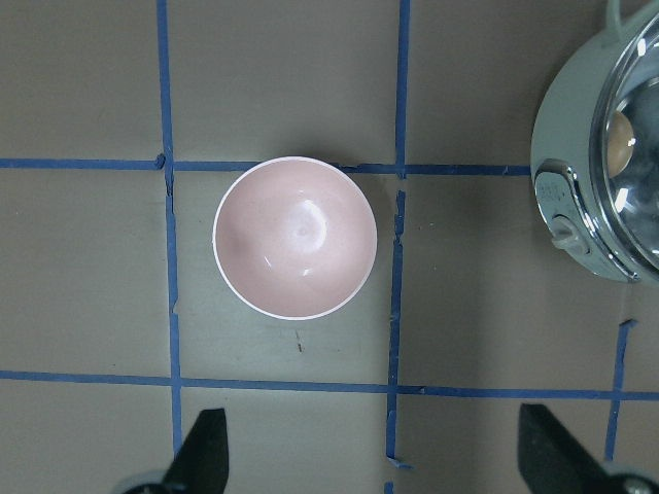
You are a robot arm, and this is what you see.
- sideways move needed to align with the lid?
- 23.3 cm right
